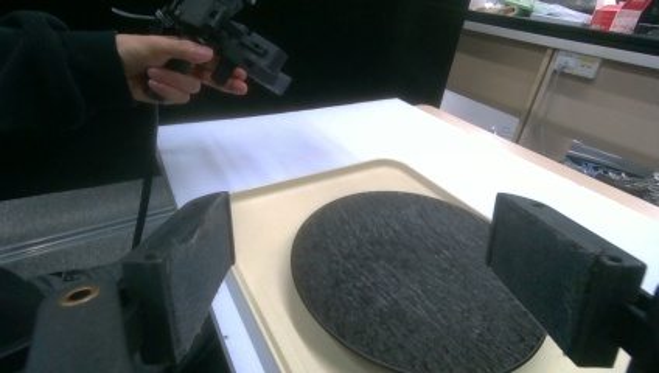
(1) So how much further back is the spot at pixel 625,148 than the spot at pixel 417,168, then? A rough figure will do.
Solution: 56 centimetres
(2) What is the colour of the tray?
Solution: The tray is beige.
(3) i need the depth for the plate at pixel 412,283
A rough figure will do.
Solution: 28 centimetres
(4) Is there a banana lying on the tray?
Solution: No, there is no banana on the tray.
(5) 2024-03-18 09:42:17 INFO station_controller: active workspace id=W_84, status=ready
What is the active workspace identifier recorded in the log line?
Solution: W_84
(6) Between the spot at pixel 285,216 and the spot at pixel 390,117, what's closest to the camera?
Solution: the spot at pixel 285,216
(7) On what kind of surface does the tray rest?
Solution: The tray rests on a white tabletop.
